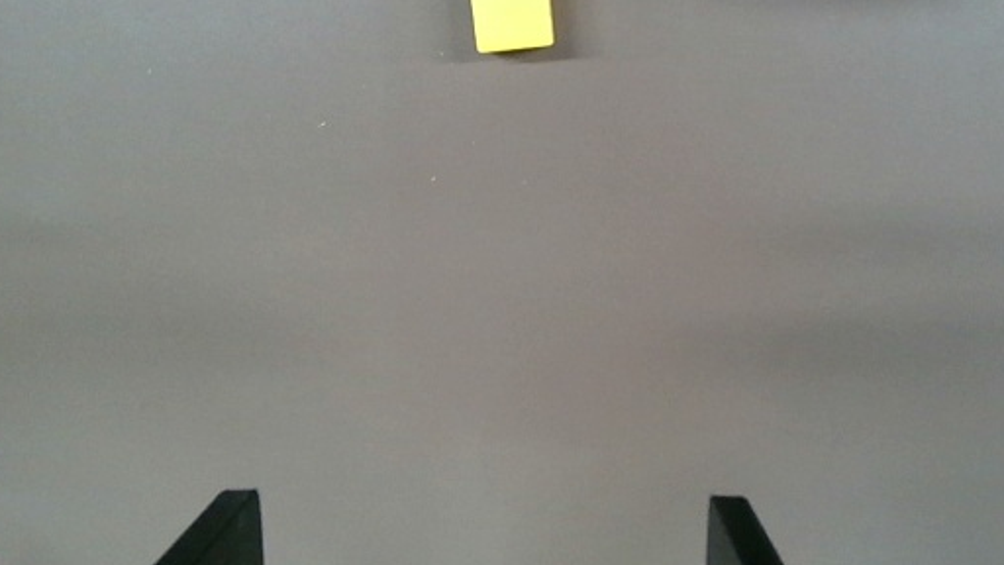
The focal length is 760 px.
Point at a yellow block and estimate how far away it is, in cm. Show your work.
Location: (512, 20)
Opposite edges: (474, 13), (549, 5)
Size in the image = √((549 − 474)² + (13 − 5)²) = 75 px
Physical size ≈ 4.9 cm
Distance = focal length × physical size / size in the image = 760 × 4.9 / 75 = 49.7 cm
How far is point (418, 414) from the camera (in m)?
0.616
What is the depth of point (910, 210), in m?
0.557
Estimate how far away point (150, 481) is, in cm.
64.3
